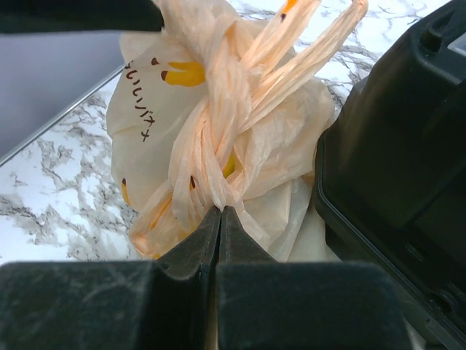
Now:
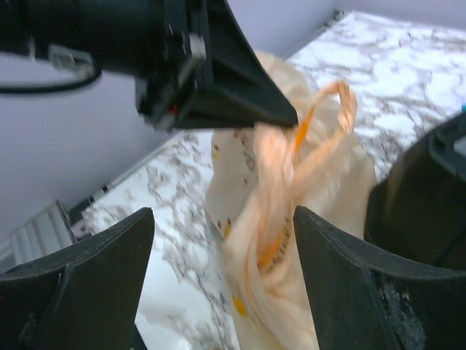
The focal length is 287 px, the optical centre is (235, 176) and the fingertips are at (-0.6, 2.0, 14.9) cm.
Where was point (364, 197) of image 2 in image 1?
[312, 147]
